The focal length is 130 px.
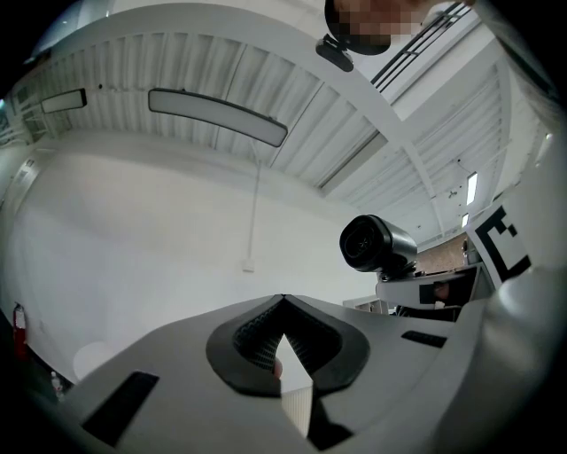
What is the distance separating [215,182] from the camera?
3.742 ft

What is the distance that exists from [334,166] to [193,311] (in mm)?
1986

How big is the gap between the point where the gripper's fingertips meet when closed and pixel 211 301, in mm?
891

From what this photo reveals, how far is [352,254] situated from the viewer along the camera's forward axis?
0.515ft

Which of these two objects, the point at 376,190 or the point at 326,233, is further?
the point at 376,190

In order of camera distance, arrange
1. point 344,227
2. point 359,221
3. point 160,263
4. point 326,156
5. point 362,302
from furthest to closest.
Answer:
point 344,227 > point 326,156 > point 362,302 > point 160,263 > point 359,221

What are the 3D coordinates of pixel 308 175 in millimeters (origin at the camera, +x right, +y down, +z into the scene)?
(334, -711, 1710)

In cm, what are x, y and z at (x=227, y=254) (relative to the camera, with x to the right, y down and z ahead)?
(-41.3, 19.7, 92.3)

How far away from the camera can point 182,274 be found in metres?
0.722

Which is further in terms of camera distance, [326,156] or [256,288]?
[326,156]

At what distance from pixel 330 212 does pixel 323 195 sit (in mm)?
269

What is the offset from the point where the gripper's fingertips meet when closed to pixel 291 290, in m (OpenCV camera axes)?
(0.050, 0.455, 0.918)

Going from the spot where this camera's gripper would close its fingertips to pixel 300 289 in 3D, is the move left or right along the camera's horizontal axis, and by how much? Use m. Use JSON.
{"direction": "right", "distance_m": 0.136}

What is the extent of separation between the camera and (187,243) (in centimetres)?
81.7

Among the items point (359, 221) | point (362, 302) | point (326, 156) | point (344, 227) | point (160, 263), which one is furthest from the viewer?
point (344, 227)

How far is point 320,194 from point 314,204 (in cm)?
27.6

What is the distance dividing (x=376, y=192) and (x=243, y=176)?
6.492 ft

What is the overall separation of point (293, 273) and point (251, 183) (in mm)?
988

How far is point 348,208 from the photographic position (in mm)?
2105

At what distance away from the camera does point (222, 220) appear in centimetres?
102.2

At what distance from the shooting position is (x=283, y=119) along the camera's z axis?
1081 mm

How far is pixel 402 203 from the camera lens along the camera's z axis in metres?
1.934

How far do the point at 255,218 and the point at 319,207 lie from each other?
91.0 centimetres

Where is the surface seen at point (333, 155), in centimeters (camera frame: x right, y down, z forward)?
(58.6, -85.6, 141.4)

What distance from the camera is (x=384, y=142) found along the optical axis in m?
1.024

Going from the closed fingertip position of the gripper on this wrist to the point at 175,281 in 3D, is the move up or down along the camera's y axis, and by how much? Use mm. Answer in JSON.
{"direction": "down", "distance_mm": 288}
